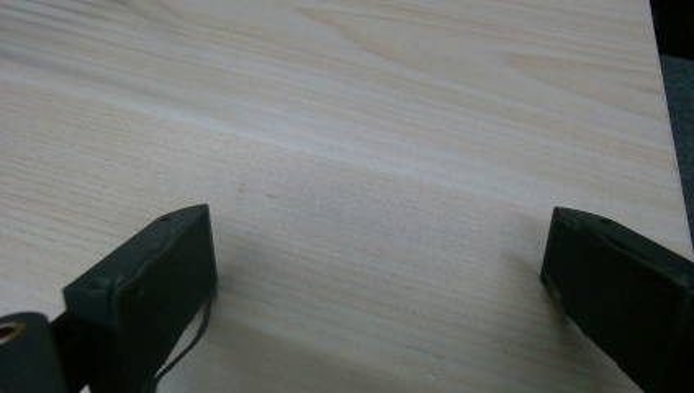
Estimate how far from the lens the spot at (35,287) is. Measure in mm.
Maybe 98 millimeters.
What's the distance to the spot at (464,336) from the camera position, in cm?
Roughly 9.2 centimeters from the viewpoint.
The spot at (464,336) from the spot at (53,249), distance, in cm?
Estimated: 11.9 centimeters.
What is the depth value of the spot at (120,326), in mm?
54 millimeters or so.
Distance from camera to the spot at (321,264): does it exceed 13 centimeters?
Nope.
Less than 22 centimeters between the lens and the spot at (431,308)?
Yep.
